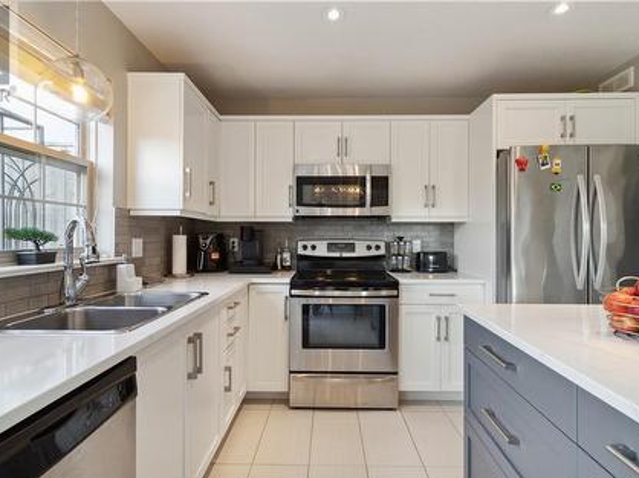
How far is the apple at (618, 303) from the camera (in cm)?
115.6
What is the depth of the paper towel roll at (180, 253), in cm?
300.0
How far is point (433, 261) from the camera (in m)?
3.362
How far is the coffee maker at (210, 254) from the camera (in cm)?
338.9
